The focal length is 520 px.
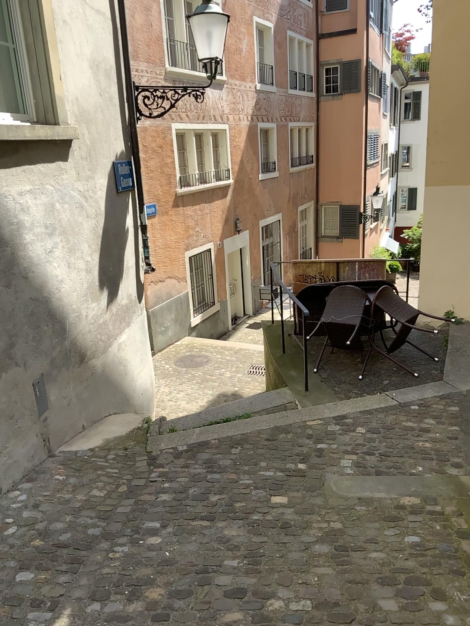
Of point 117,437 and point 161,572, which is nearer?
point 161,572

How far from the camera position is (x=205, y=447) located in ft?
13.8

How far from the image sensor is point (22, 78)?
12.8 ft

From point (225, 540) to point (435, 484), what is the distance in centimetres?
142

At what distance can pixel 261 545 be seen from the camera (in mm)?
2711

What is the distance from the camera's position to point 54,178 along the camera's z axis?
3.96 m

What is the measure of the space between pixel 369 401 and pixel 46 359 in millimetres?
2846

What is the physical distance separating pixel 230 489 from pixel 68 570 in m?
1.15

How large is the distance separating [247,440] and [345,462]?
862mm

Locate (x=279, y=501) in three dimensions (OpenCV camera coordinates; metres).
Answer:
(0.26, 1.17, 3.20)

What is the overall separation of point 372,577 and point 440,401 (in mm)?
2668

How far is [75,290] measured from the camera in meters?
4.41

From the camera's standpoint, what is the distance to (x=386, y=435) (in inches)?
162

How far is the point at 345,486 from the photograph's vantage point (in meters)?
3.35

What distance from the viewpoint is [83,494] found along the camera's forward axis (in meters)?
3.40

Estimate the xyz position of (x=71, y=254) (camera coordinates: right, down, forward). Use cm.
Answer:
(-136, -47, 430)

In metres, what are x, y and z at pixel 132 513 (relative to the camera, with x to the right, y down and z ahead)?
(-0.62, 1.22, 3.14)

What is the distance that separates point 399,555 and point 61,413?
2.76 m

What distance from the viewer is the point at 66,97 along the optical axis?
4.16 m
